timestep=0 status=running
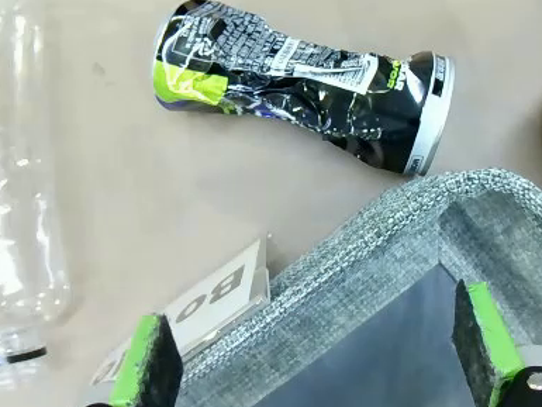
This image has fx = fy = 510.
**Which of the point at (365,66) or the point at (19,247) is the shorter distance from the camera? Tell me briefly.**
It looks like the point at (365,66) is nearer.

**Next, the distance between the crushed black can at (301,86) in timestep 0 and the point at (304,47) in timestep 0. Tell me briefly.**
roughly 0.7 inches

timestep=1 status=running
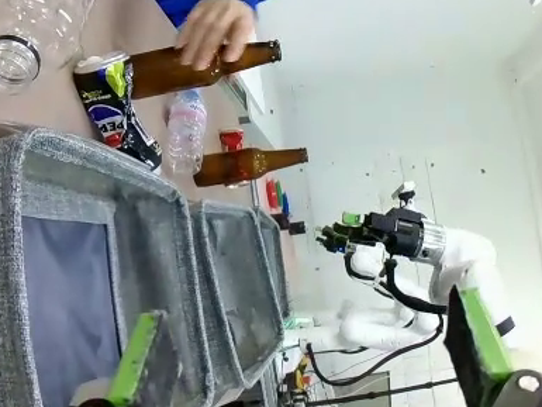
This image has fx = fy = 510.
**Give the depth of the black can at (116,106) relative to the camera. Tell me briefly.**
About 18.6 inches from the camera.

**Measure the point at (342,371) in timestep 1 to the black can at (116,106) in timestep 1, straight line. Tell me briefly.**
Approximately 87.2 inches.

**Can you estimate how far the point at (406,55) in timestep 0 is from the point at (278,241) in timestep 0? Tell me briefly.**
I'd say 4.4 inches.

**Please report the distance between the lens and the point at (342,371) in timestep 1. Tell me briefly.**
Looks like 95.4 inches.

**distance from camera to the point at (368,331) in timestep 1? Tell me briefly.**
81.6 inches, roughly.

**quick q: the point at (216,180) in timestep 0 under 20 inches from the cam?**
Yes

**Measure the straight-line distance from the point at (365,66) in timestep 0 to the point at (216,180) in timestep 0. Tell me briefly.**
Looks like 3.9 inches.

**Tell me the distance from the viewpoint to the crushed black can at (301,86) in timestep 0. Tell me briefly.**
I'd estimate 8.1 inches.

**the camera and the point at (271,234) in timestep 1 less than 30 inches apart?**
No

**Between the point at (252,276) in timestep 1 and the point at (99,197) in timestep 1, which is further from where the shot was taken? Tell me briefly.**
It would be the point at (252,276) in timestep 1.

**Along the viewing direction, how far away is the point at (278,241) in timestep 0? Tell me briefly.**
Around 9.8 inches.

